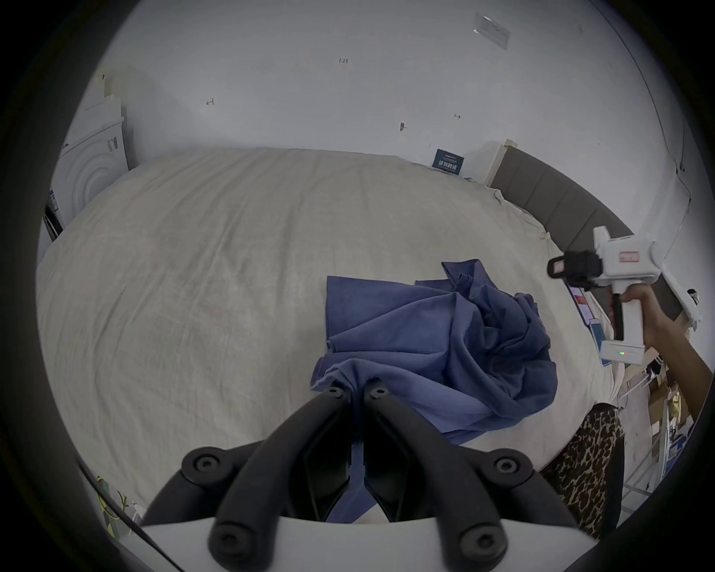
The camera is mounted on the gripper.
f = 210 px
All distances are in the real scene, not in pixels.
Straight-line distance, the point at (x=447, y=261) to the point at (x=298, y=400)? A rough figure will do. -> Around 0.34 m, point to point.
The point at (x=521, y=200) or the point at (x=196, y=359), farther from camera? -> Looks like the point at (x=521, y=200).
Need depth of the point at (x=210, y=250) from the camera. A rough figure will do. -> The camera is 0.28 m from the point at (x=210, y=250).
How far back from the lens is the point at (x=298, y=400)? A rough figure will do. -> Roughly 0.18 m from the viewpoint.
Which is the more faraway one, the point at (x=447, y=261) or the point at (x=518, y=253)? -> Looks like the point at (x=518, y=253).
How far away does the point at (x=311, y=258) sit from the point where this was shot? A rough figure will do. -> Somewhere near 0.31 m.
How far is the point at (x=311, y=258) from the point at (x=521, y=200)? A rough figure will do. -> About 1.01 m.
